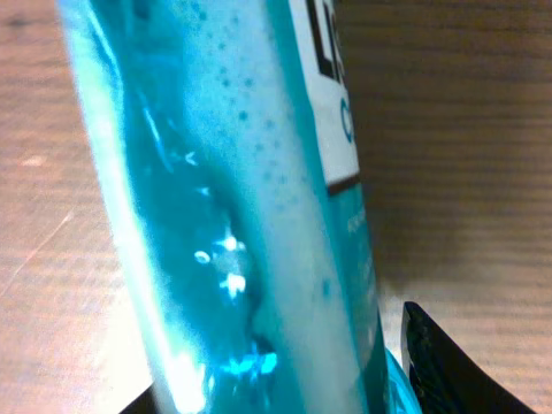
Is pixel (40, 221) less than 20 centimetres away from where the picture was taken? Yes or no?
yes

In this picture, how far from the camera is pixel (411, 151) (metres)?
0.098

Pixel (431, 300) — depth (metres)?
0.106

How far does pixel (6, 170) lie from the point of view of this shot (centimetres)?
11.2

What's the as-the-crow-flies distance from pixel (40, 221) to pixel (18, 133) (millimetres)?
25

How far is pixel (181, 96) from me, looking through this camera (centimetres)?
5.0

